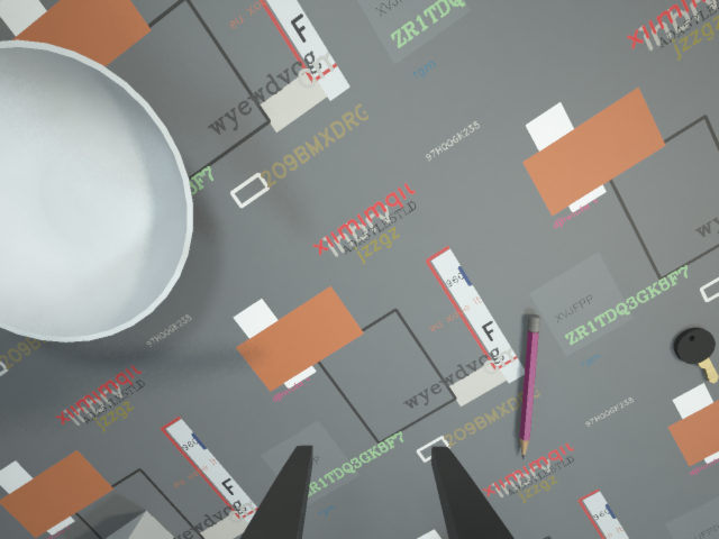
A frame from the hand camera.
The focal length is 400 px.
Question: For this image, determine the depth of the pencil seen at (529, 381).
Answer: Around 266 millimetres.

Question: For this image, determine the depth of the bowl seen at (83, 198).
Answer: Around 240 millimetres.

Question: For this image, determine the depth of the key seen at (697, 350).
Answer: Around 266 millimetres.

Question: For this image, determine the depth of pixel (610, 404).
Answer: Around 278 millimetres.

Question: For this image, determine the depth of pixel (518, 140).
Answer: Around 239 millimetres.

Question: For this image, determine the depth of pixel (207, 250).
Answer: Around 252 millimetres.

